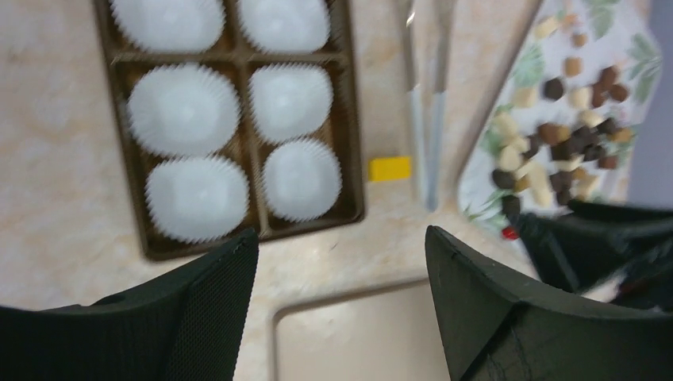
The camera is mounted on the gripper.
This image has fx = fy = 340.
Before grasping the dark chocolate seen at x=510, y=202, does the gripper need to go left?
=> No
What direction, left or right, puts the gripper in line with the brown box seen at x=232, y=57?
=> From what I can see, left.
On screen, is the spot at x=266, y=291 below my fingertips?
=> Yes.
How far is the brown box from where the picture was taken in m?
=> About 0.278 meters from the camera.
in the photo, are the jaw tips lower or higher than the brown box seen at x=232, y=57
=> In the photo, the jaw tips appear lower than the brown box seen at x=232, y=57.
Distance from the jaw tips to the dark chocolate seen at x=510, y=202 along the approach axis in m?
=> 0.214 meters forward.
